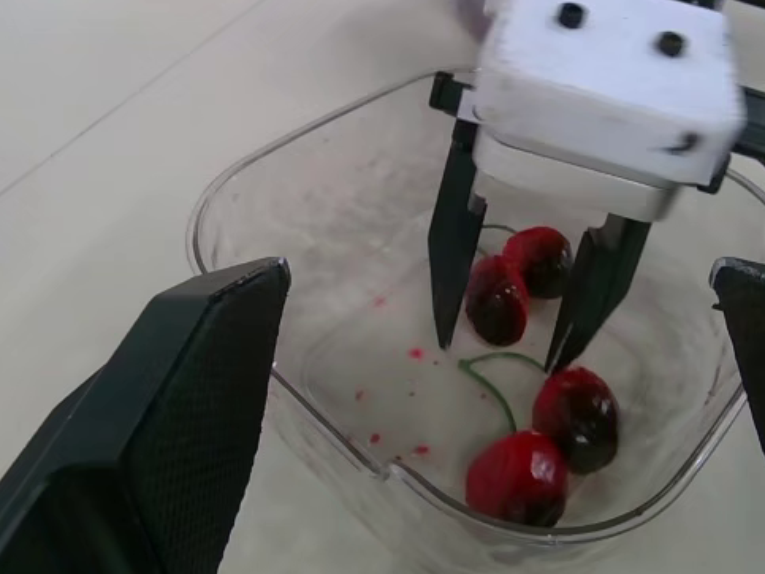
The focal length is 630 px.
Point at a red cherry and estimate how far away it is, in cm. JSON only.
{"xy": [515, 484], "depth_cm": 17.7}
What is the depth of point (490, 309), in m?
0.23
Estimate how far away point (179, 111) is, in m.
0.34
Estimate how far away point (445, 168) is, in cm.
19.2
